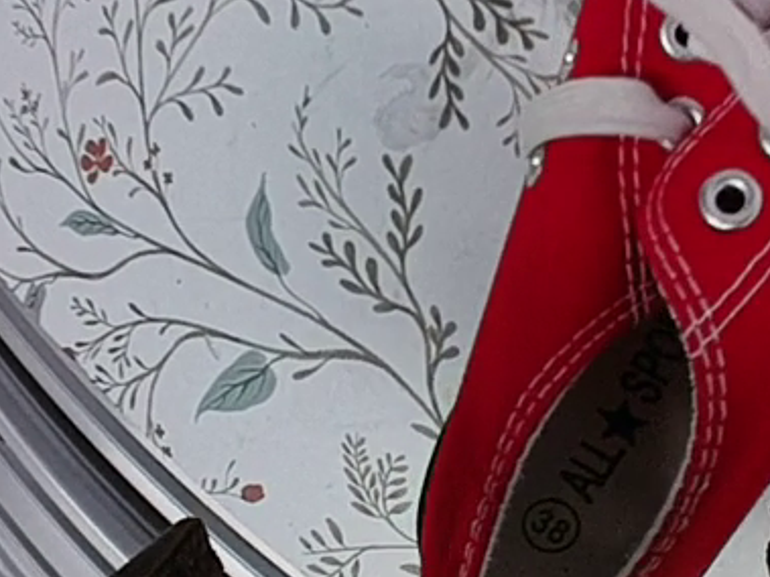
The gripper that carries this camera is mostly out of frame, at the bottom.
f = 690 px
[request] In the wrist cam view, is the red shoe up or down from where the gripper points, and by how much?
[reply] up by 4 cm
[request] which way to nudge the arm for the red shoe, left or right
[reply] right
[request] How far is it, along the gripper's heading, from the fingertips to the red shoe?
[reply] approx. 3 cm
